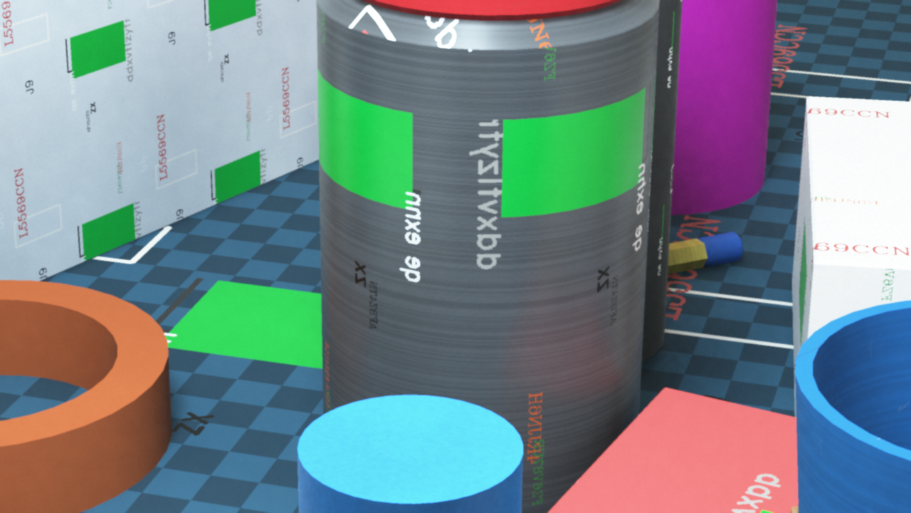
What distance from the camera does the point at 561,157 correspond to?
48.9cm

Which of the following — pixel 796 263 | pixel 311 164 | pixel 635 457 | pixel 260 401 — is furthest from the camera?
pixel 311 164

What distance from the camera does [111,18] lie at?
673mm

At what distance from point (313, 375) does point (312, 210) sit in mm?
126

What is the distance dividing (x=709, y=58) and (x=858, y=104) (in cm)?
7.7

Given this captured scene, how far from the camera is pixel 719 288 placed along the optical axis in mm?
678

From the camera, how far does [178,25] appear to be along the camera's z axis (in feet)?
2.293

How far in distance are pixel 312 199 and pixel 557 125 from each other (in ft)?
0.880

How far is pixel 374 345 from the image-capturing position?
0.515 m

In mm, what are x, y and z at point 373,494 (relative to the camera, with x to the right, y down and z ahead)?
(-10, 30, 273)

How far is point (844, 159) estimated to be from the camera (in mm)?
606

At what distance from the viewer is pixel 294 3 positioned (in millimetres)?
744

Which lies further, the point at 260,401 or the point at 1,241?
the point at 1,241

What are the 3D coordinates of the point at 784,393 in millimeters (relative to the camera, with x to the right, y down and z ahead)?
(94, 39, 612)

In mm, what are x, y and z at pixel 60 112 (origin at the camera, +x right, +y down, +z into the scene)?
(-123, -45, 665)

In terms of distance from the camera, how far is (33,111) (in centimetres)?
65.6

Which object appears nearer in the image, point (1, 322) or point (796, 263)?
point (1, 322)

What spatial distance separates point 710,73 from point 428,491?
0.461 m

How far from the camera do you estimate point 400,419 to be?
0.291 metres

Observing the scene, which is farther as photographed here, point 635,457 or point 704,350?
point 704,350

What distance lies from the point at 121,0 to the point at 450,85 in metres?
0.226

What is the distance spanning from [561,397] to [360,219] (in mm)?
65

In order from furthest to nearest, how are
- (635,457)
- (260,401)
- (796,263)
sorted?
(796,263)
(260,401)
(635,457)
